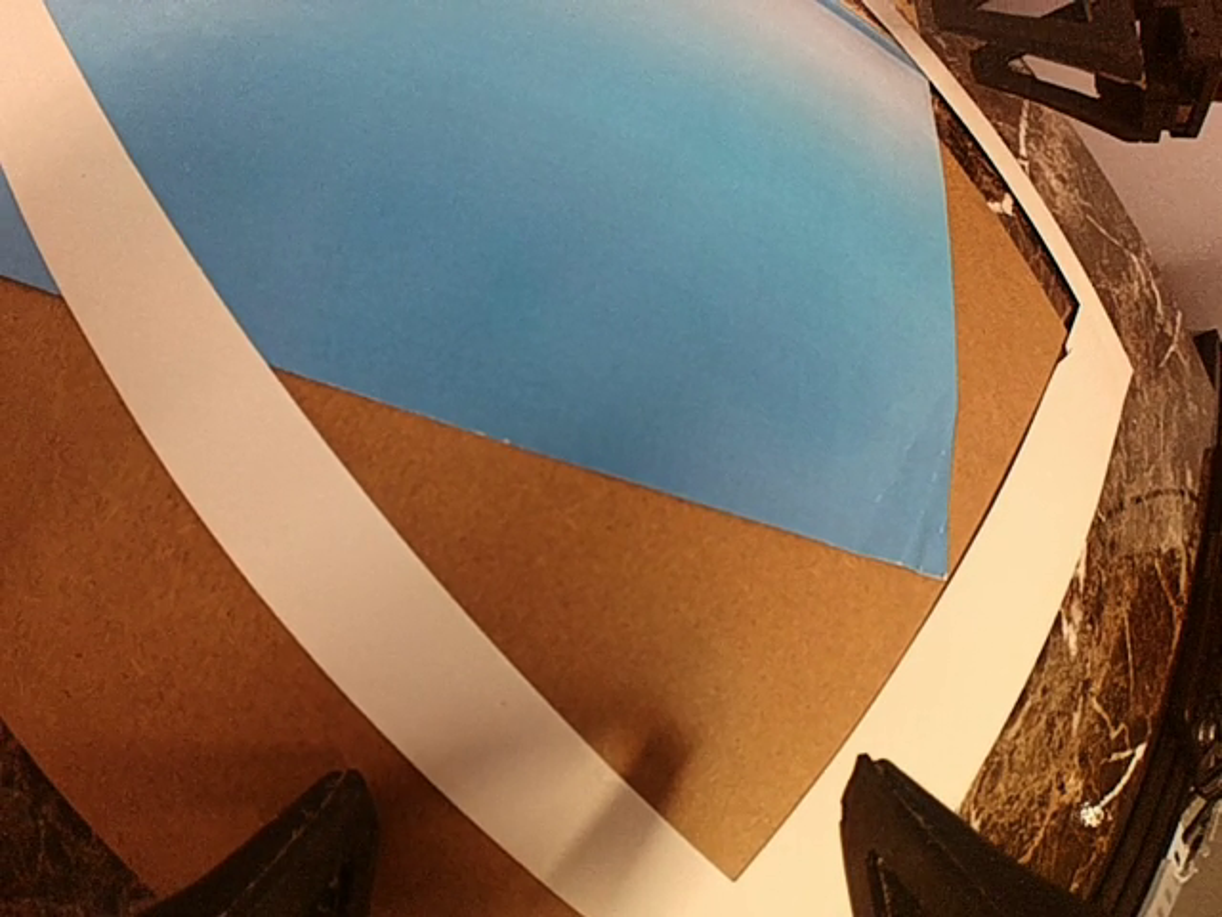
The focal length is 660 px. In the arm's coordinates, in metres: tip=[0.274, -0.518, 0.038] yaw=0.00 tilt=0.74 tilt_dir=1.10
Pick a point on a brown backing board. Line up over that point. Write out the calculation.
Brown backing board: at (715, 648)
Spot straight below the gripper: (569, 780)
Offset right in the image ≈ 0.031 m
Offset up in the image ≈ 0.023 m
Image right, in the arm's axes = (cos(yaw), sin(yaw)) = (cos(0.00), sin(0.00)) = (1.000, 0.000)
Image up, in the arm's axes = (-sin(yaw), cos(yaw)) = (0.000, 1.000)
Move = offset right × image right + offset up × image up = 0.031 × (1.000, 0.000) + 0.023 × (0.000, 1.000) = (0.031, 0.023) m
New position = tip + move = (0.274, -0.518) + (0.031, 0.023) = (0.305, -0.495) m
Length of the move = √(0.031² + 0.023²) = 0.039 m
Lined up before the move (within 0.02 m)? 0.039 ≥ 0.02, so no
